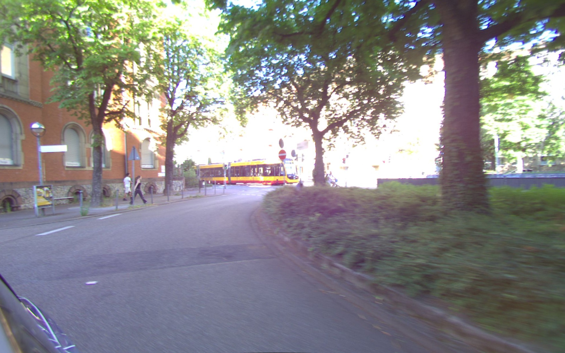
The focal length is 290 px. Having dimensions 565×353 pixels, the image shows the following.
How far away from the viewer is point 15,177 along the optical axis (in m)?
13.8

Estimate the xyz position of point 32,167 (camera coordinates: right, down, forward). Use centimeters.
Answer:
(-1235, -40, 1475)

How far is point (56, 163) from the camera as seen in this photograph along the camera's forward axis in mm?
16447

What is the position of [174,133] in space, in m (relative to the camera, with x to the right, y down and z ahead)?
(-7.79, -3.04, 21.96)

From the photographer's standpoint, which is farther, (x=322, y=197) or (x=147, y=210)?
(x=147, y=210)

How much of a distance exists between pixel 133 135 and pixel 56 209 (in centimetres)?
903

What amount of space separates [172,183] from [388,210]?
18.4m

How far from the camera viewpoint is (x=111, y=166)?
2054 cm

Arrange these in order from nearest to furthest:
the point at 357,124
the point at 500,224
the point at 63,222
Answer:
the point at 500,224
the point at 63,222
the point at 357,124

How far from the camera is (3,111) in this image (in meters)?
13.3

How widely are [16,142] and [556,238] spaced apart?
1914 centimetres

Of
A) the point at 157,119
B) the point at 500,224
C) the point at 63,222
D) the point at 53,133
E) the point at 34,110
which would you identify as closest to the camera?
the point at 500,224

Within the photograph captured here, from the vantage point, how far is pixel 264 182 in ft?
126

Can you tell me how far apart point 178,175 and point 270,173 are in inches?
494

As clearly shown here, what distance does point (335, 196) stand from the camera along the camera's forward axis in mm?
7512

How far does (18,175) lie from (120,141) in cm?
793

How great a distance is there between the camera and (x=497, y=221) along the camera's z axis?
381 cm

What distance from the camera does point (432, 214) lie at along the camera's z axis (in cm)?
526

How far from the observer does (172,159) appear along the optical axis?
21.6 metres

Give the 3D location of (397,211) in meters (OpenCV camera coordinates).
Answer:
(2.41, 0.71, 5.95)

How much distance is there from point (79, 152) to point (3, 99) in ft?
17.5

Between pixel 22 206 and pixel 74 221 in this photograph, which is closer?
pixel 74 221

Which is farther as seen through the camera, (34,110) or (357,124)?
(34,110)
